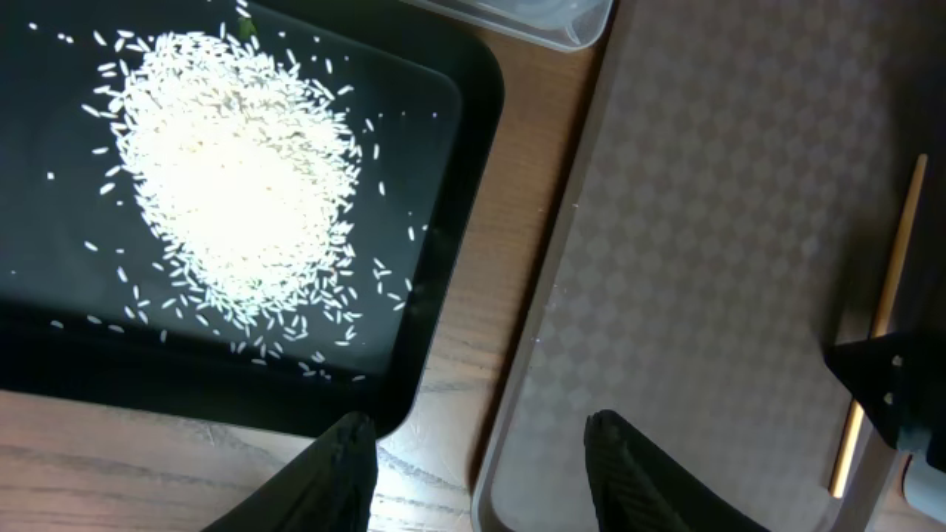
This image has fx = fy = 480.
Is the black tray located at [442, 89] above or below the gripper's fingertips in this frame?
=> above
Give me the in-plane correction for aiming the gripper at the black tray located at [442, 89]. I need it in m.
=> left 0.016, then up 0.047
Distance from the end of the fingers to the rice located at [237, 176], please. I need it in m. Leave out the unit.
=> 0.182
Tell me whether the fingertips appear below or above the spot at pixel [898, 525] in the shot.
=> above
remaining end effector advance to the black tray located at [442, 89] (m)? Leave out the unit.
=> 0.177
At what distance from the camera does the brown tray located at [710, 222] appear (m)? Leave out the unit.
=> 0.282
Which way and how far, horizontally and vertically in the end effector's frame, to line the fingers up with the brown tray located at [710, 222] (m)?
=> right 0.138, then down 0.028
